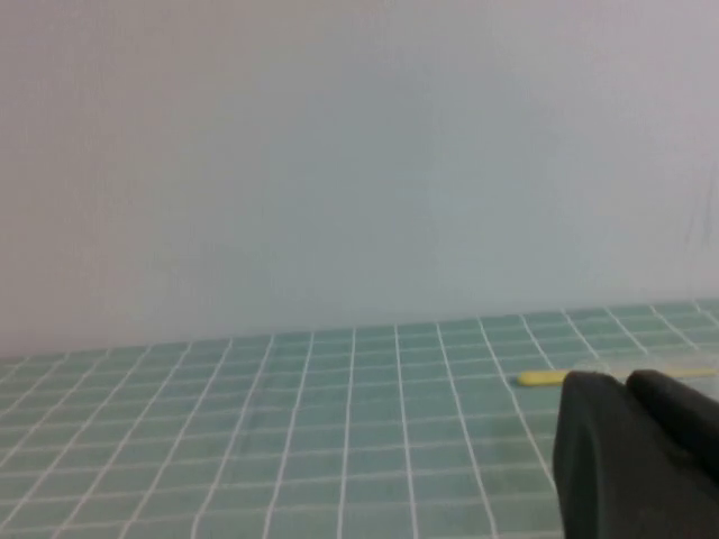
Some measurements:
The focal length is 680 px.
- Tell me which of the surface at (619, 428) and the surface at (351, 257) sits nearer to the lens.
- the surface at (619, 428)
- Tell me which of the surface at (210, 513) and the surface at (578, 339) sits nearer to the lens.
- the surface at (210, 513)
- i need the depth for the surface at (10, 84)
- 67.7 cm
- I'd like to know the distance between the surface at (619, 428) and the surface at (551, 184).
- 63.2 cm
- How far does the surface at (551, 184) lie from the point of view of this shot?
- 69.2 cm
